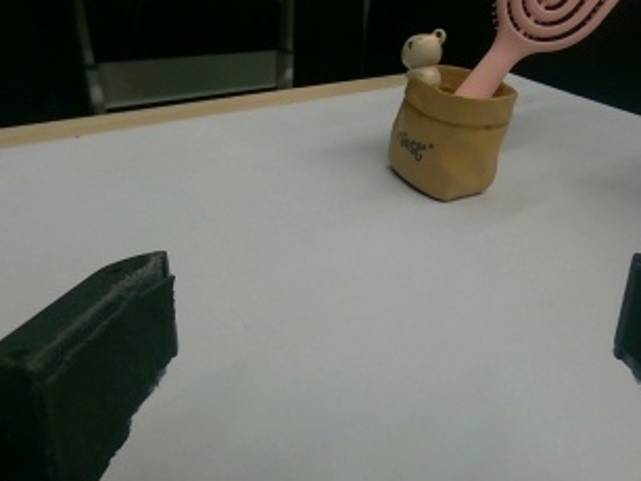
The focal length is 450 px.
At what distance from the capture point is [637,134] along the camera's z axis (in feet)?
1.601

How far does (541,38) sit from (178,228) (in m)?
0.260

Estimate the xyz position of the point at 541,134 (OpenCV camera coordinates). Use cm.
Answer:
(23.4, -11.1, 45.9)

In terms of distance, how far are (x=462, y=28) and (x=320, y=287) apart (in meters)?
1.434

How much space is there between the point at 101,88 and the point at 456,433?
5.469ft

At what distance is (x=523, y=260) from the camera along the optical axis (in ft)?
0.886

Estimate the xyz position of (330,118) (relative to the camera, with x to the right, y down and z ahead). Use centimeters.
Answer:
(1.1, -12.0, 44.5)

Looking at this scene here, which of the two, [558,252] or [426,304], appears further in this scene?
[558,252]

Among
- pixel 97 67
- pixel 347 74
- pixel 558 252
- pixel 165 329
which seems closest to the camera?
pixel 165 329

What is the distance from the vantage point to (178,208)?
29.0 cm

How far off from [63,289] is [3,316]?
0.025 m

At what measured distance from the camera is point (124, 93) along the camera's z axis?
160.3 cm

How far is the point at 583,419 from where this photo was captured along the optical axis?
180 mm

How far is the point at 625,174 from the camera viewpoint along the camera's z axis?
39.2 centimetres

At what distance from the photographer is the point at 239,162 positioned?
0.351m

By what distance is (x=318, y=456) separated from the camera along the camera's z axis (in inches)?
6.36

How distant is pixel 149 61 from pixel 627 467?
176.2 cm

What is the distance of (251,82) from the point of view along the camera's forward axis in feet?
6.193

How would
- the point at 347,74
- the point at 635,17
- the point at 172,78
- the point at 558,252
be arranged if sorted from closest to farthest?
the point at 558,252 < the point at 635,17 < the point at 172,78 < the point at 347,74

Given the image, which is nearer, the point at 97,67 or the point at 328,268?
the point at 328,268

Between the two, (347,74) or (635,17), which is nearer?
(635,17)

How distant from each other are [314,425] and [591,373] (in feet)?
0.432

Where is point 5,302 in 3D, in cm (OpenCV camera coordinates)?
(-14.1, 2.8, 21.3)
